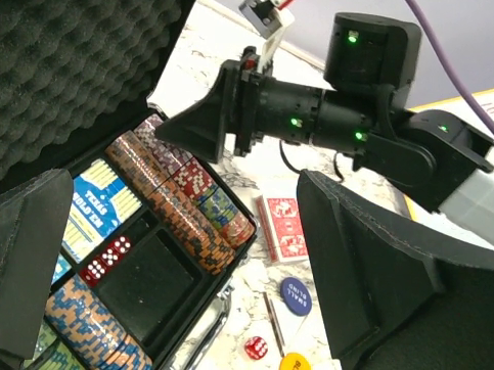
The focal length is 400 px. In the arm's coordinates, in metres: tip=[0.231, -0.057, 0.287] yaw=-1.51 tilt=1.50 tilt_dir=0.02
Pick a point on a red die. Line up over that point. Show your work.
Red die: at (256, 347)
Spot straight below the gripper: (26, 310)
Gap right in the picture: about 0.237 m
Gap up in the picture: about -0.015 m
Picture right, in the arm's axes = (cos(yaw), sin(yaw)) = (cos(-1.51), sin(-1.51)) = (0.061, -0.998)
Picture up, in the arm's axes = (-sin(yaw), cos(yaw)) = (0.998, 0.061)
Move = gap right * picture right + gap up * picture up = 0.237 * (0.061, -0.998) + (-0.015) * (0.998, 0.061) = (-0.001, -0.237) m
Target = tip + move = (0.231, -0.057) + (-0.001, -0.237) = (0.230, -0.294) m
Length of the move = sqrt((-0.001)^2 + (-0.237)^2) = 0.237 m
Lined up before the move (within 0.02 m)? 0.237 >= 0.02, so no
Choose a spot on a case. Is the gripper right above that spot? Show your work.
Case: at (15, 63)
Spot straight below the gripper: (26, 310)
Gap right in the picture: about -0.069 m
Gap up in the picture: about 0.117 m
Picture right, in the arm's axes = (cos(yaw), sin(yaw)) = (cos(-1.51), sin(-1.51)) = (0.061, -0.998)
Picture up, in the arm's axes = (-sin(yaw), cos(yaw)) = (0.998, 0.061)
Move = gap right * picture right + gap up * picture up = -0.069 * (0.061, -0.998) + 0.117 * (0.998, 0.061) = (0.113, 0.076) m
Target = tip + move = (0.231, -0.057) + (0.113, 0.076) = (0.344, 0.019) m
Length of the move = sqrt(0.113^2 + 0.076^2) = 0.136 m
Lined up (within 0.02 m)? 0.136 >= 0.02, so no
